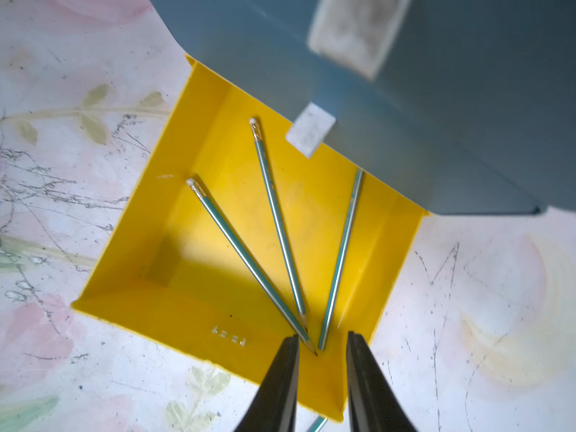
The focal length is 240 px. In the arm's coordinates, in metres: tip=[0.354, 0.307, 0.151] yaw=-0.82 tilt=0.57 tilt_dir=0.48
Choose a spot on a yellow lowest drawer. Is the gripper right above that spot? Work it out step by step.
Yellow lowest drawer: pixel (171, 285)
Spot straight below the gripper: (297, 283)
Error right in the picture ≈ -0.110 m
Error up in the picture ≈ -0.002 m
Picture right, in the arm's axes = (cos(yaw), sin(yaw)) = (cos(-0.82), sin(-0.82)) = (0.682, -0.731)
Picture up, in the arm's axes = (-sin(yaw), cos(yaw)) = (0.731, 0.682)
Move = error right * picture right + error up * picture up = -0.110 * (0.682, -0.731) + (-0.002) * (0.731, 0.682) = (-0.076, 0.079) m
New position = tip + move = (0.354, 0.307) + (-0.076, 0.079) = (0.278, 0.386) m
Length of the move = sqrt((-0.076)^2 + 0.079^2) = 0.110 m
Lined up (within 0.02 m)? 0.110 >= 0.02, so no
